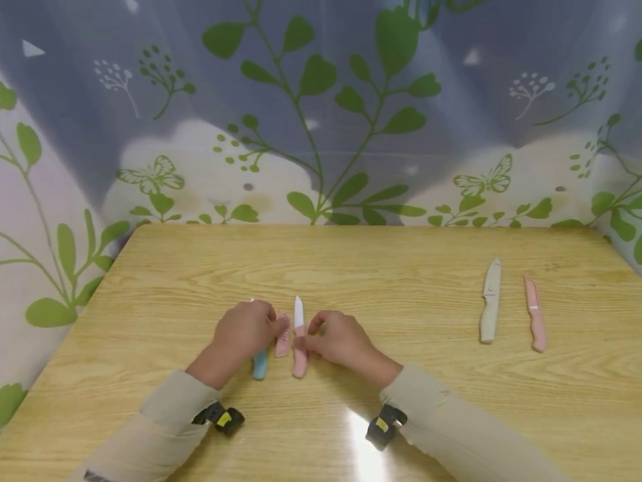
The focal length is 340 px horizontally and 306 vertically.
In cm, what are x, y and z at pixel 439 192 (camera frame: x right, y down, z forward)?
(23.0, -10.3, 63.3)

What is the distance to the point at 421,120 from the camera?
505mm

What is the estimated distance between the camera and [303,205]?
0.68 m

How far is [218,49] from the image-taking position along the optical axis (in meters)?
0.44

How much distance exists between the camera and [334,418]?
43.4 centimetres

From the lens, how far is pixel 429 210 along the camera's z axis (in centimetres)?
66.7

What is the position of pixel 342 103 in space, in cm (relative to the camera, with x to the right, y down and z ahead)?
(3.2, -22.1, 48.6)

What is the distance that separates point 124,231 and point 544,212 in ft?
2.79

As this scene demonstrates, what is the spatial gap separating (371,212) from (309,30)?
1.208ft

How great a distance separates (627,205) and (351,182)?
0.54 meters

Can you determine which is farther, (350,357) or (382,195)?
(382,195)

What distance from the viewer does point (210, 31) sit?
430mm

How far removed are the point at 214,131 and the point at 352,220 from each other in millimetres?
323

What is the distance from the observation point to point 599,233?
697 mm

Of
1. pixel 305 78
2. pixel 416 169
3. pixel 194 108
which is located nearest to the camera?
pixel 305 78

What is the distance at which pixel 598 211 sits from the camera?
0.64 m

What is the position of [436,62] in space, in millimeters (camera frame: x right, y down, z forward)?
(156, -268, 444)

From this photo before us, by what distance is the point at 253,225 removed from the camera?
72.4cm

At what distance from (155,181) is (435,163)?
0.52 meters

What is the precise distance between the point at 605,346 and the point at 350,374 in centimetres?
40.6

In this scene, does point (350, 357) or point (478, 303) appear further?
point (478, 303)

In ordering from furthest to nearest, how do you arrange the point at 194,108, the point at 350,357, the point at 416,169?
the point at 416,169, the point at 194,108, the point at 350,357
